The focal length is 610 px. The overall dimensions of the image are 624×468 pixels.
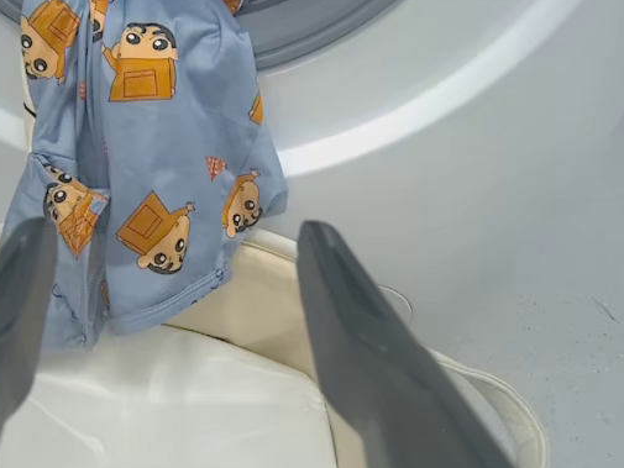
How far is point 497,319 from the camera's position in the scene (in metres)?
0.708

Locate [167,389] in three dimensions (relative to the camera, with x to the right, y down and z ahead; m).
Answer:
(-0.111, 0.121, 0.471)

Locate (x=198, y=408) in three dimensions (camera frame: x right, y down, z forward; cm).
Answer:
(-8.5, 13.2, 46.5)

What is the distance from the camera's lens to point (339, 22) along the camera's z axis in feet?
1.176

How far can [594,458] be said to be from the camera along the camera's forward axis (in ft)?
2.059

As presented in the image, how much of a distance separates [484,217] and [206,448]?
0.262 m

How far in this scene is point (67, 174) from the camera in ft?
1.168

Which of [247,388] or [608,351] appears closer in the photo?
[247,388]

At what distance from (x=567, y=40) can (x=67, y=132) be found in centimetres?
29.7

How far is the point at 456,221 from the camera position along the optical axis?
475 mm

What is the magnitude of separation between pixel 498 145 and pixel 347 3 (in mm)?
142

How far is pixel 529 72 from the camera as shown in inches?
14.75

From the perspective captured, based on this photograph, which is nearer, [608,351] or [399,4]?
[399,4]

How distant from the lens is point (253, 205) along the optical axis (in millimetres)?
423

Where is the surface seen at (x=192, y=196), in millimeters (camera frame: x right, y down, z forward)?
(-75, -23, 381)

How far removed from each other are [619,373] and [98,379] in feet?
1.764

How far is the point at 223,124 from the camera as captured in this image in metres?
0.381

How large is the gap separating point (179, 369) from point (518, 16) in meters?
0.344

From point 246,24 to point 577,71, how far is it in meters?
0.198

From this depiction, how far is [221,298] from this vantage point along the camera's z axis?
1.579 ft

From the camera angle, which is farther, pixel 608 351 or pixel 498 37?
pixel 608 351
